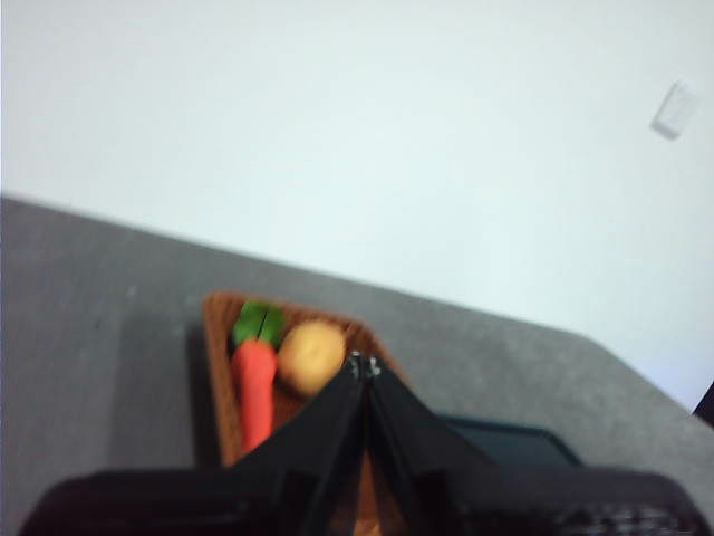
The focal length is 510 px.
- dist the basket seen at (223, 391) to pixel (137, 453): 7.8 cm
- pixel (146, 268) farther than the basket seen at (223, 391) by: 27.5 cm
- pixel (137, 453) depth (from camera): 37.2 cm
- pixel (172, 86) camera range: 68.3 cm
